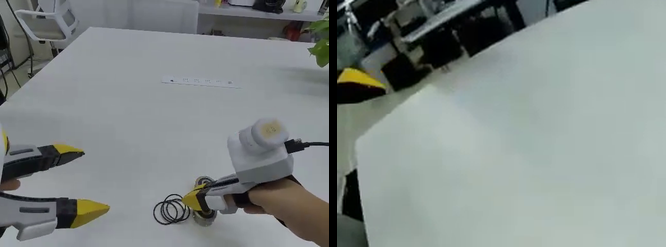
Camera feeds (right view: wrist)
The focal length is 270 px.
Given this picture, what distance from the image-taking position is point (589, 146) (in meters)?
0.219

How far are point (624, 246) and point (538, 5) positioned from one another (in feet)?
6.523

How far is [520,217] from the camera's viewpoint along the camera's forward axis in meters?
0.187

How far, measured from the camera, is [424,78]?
11.559 feet

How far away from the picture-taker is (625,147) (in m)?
0.201

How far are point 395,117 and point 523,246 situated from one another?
0.394 metres

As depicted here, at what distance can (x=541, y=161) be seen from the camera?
227 mm

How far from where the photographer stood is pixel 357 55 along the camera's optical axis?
480.8cm

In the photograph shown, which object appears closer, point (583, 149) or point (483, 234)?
point (483, 234)

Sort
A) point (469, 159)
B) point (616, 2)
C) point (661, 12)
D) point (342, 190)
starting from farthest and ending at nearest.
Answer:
point (342, 190)
point (616, 2)
point (661, 12)
point (469, 159)

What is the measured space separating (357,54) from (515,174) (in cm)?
563.7

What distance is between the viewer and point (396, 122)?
45.6cm

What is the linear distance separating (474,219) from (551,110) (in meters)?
0.143

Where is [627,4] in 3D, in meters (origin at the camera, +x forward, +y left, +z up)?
(0.558, -0.289, 0.299)

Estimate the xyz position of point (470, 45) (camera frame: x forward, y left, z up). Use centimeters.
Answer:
(261.3, 30.6, 78.2)

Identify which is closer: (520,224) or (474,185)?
(520,224)

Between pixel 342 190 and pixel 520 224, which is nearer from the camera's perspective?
pixel 520 224

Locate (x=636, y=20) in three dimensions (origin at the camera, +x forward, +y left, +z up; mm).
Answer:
(446, -247, 209)

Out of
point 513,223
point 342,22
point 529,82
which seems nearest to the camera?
point 513,223

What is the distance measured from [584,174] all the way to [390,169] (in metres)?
0.247

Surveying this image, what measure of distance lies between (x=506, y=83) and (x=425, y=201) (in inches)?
8.29

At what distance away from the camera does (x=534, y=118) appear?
0.285 metres

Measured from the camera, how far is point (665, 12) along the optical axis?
0.444 metres
